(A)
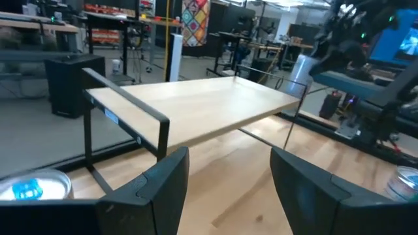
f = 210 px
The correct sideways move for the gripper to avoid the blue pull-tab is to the right.
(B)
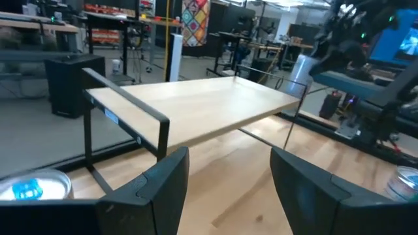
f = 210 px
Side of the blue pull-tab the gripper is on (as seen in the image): right
